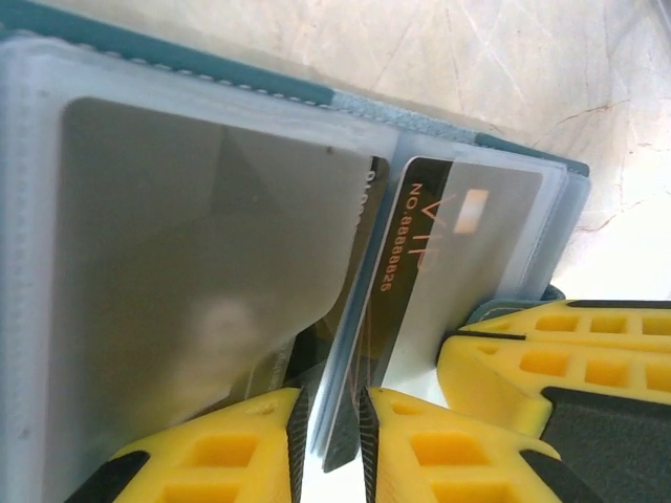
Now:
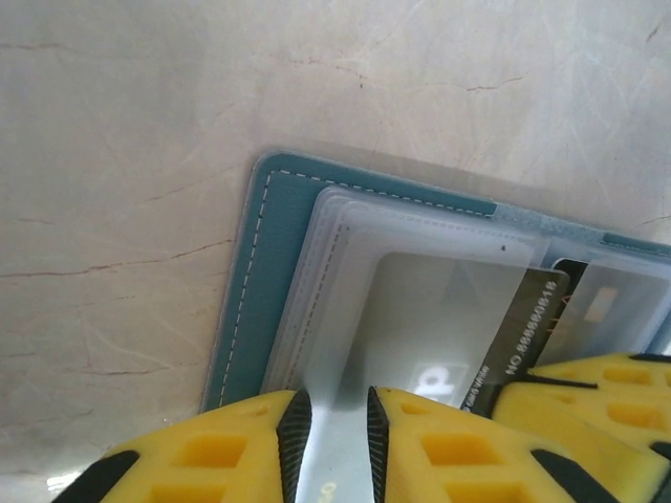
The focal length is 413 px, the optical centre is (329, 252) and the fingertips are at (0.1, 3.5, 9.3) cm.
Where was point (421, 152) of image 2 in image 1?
[206, 20]
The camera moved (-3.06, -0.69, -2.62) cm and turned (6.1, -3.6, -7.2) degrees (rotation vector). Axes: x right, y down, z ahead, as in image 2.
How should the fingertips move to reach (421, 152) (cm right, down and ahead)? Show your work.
Match in image 1: (206, 20)
Lens distortion: small
Corrected for the turn = (206, 20) rotated by (-6.1, 3.6, 7.2) degrees = (265, 67)
Disparity in x = 265 − 421 = -156 px
Pixels from centre = 265 − 329 = -64 px
Depth = (focal length × move right − pixels from centre × move ahead) ÷ disparity = (413 × (-3.06) − (-64) × (-2.62)) ÷ (-156) = (-1263.78 − 167.68) ÷ (-156) = -1431.46 ÷ (-156) = 9.2 cm
Right of the camera = (x − centre x) × depth ÷ focal length = (421 − 329) × 9.2 ÷ 413 = 2.0 cm
Down from the camera = (y − centre y) × depth ÷ focal length = (152 − 252) × 9.2 ÷ 413 = -2.2 cm
Offset = (right, down, depth) − fingertips = (2.0, -2.2, 9.2) − (0.1, 3.5, 9.3) = (1.9, -5.7, -0.1) cm
Between the fingers? no
